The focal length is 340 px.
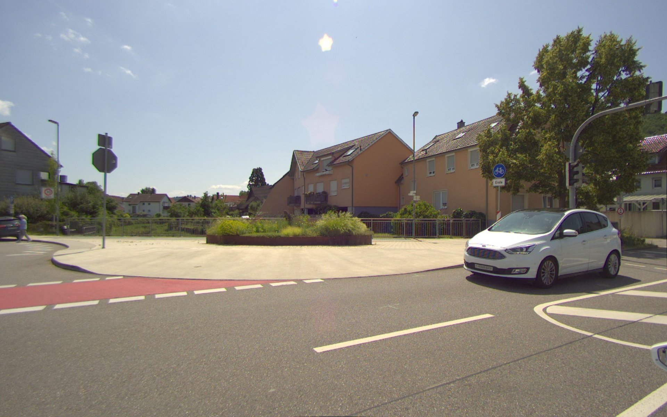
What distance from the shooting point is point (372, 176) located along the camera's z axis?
35271mm

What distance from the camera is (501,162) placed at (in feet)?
56.8

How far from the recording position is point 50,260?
9.78 m

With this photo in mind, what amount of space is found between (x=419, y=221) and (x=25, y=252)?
69.3 ft

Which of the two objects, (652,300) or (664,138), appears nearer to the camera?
(652,300)

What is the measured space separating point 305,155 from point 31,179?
2871 centimetres

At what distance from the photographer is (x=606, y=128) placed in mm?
15806

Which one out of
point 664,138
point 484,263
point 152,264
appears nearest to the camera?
point 484,263

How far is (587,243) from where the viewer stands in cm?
771

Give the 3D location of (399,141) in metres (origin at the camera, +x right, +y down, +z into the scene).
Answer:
(6.71, -7.06, 36.13)

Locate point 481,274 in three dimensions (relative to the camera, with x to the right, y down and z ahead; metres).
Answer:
(3.36, 1.41, 7.91)

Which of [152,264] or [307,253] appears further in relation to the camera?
[307,253]

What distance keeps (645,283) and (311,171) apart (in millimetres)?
36062

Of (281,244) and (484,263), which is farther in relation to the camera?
(281,244)

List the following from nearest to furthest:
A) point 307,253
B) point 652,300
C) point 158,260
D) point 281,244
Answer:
point 652,300
point 158,260
point 307,253
point 281,244

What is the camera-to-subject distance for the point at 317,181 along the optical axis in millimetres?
40405

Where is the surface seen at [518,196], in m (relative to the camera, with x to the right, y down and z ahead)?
(13.35, -1.00, 25.10)

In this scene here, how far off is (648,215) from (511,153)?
1876 centimetres

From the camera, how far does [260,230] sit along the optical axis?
13793 mm

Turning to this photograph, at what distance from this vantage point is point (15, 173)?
32.4 meters

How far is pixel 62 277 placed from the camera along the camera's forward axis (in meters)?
7.22

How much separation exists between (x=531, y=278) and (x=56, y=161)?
36033 millimetres

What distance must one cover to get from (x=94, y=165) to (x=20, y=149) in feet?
95.6
